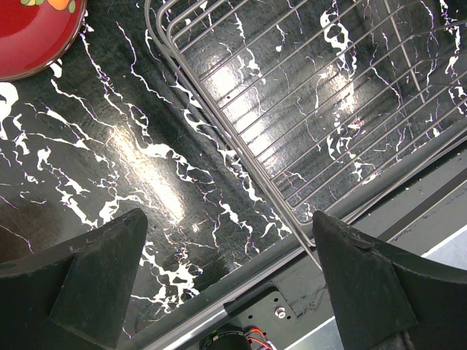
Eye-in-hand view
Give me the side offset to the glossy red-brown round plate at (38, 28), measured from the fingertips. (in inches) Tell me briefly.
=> Best guess: 5.9 in left.
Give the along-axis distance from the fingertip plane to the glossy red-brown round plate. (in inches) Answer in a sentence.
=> It's 5.7 in.
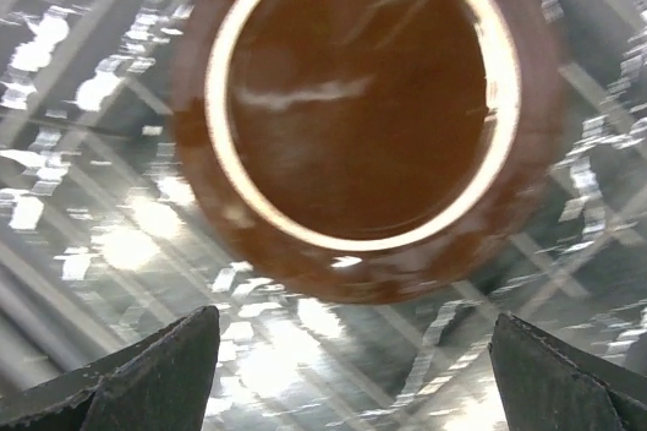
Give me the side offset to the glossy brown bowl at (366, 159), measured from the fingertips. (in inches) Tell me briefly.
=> Best guess: 0.2 in right.
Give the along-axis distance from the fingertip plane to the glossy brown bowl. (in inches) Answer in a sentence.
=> It's 2.5 in.
